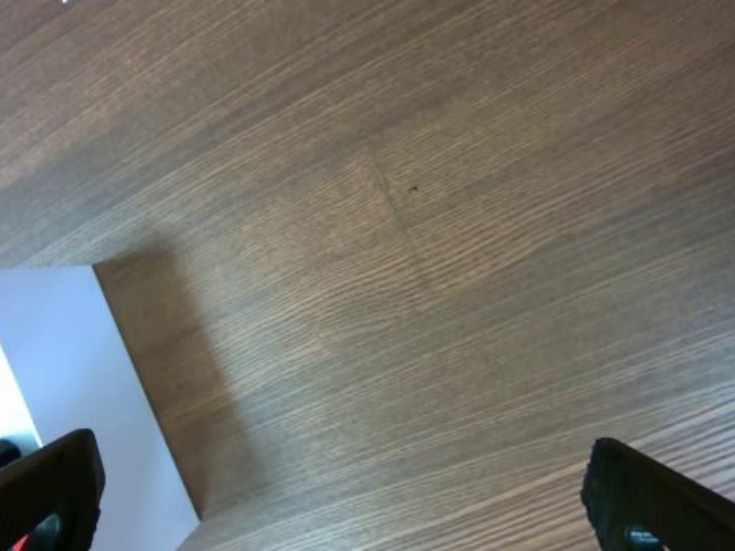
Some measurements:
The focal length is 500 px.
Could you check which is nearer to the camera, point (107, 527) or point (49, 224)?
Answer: Point (107, 527).
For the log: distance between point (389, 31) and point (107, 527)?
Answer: 32 centimetres.
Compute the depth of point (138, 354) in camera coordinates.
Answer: 33 centimetres.
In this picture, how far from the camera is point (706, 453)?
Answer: 28 centimetres.
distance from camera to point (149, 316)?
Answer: 33 centimetres.
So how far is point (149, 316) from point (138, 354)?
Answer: 3 centimetres.
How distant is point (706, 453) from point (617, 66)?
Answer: 22 centimetres.
